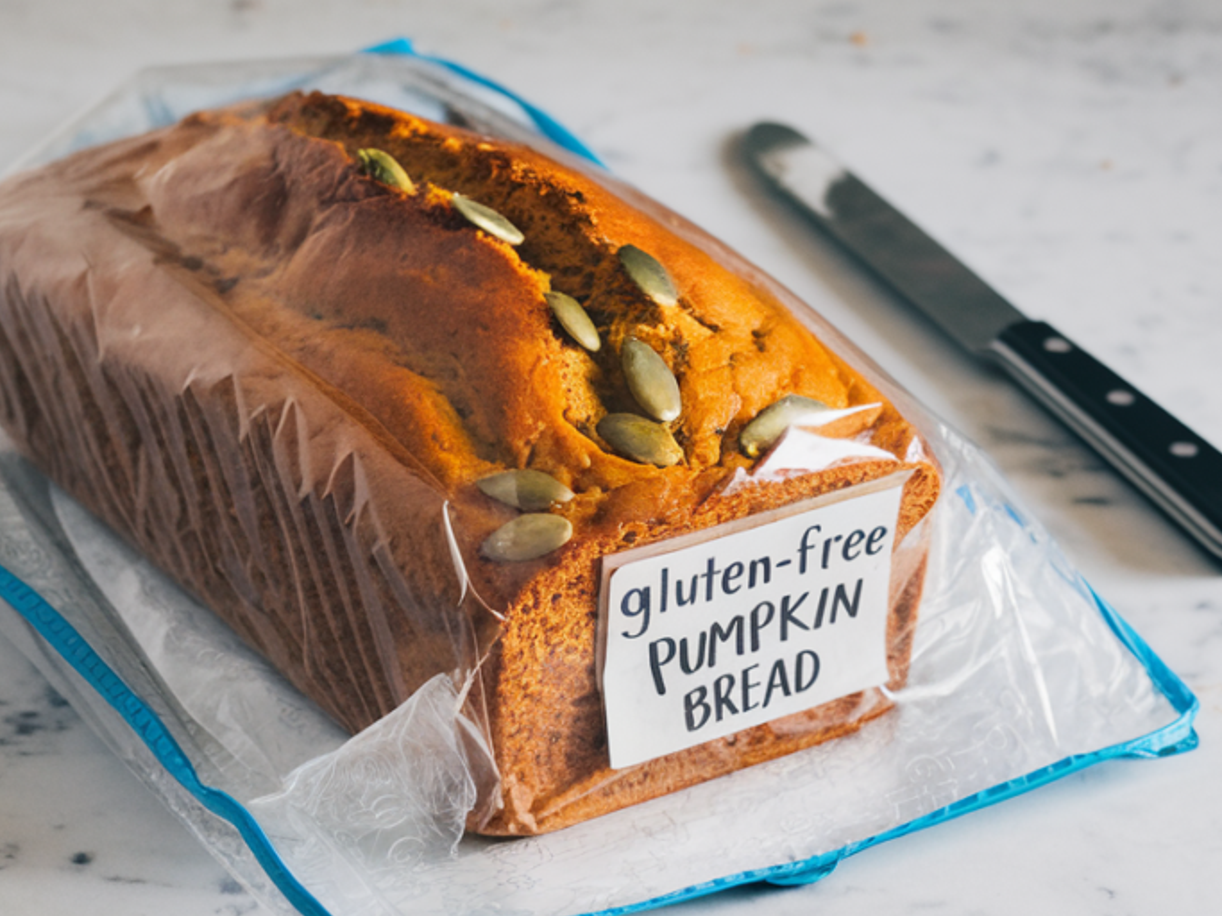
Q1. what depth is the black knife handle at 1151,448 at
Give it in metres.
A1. Approx. 0.621m

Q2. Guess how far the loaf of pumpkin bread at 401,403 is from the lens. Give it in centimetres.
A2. Approx. 53.6cm

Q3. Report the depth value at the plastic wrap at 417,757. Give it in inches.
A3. Approx. 20.6in

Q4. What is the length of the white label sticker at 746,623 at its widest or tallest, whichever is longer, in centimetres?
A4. Approx. 6.5cm

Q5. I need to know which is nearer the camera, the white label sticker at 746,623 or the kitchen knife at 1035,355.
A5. The white label sticker

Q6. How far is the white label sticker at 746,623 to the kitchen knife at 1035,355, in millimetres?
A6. Approx. 157mm

